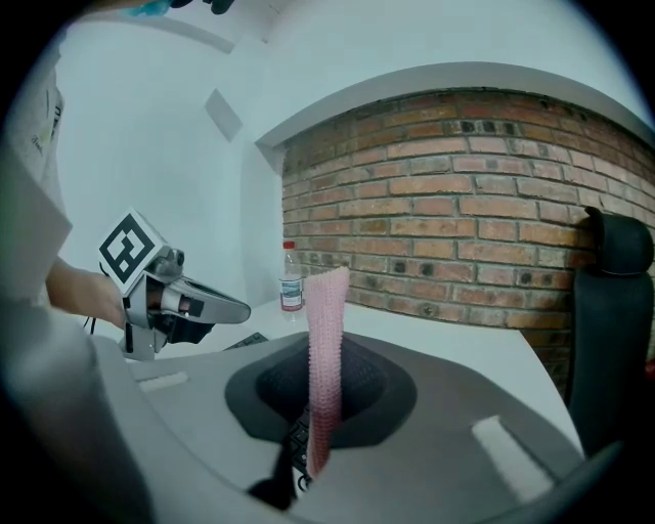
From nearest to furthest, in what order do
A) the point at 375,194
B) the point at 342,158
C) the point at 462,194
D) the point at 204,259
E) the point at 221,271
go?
1. the point at 462,194
2. the point at 375,194
3. the point at 342,158
4. the point at 204,259
5. the point at 221,271

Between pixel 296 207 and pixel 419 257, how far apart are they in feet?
1.68

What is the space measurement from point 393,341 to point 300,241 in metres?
0.50

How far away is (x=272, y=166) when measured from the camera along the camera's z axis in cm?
63.7

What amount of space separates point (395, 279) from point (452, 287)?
0.17 meters

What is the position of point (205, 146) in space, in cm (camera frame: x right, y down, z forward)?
(-54.5, -49.0, 49.5)

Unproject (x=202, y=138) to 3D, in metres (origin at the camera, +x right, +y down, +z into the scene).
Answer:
(-0.560, -0.528, 0.475)

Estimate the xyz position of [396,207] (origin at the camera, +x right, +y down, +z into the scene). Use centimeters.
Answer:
(20.4, -14.5, 42.2)

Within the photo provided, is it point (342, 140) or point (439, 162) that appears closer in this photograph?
point (439, 162)

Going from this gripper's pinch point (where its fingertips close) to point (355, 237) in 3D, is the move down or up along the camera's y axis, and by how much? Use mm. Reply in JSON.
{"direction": "up", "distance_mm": 115}

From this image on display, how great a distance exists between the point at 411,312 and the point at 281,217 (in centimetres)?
65.4

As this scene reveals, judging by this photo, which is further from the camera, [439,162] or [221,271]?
[221,271]

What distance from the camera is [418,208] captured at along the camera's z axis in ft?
1.27

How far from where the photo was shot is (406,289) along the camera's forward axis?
427 millimetres

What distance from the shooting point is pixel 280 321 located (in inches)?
16.53

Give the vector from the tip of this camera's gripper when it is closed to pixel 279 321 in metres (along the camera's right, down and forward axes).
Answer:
(-0.130, 0.137, 0.314)

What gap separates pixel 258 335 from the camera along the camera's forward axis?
0.31 metres

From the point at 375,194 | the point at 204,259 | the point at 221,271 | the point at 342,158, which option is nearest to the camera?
the point at 375,194

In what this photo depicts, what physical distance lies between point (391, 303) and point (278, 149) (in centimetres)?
81.3

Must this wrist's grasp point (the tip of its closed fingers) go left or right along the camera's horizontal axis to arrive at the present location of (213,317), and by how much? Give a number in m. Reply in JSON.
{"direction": "left", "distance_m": 0.122}

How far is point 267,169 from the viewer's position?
24.56 inches

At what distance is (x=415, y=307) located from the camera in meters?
0.42

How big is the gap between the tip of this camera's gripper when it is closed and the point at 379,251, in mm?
403

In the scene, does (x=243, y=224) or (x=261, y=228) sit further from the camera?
(x=261, y=228)

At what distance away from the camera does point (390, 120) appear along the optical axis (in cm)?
38.4

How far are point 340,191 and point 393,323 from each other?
458mm

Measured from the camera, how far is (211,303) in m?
0.15
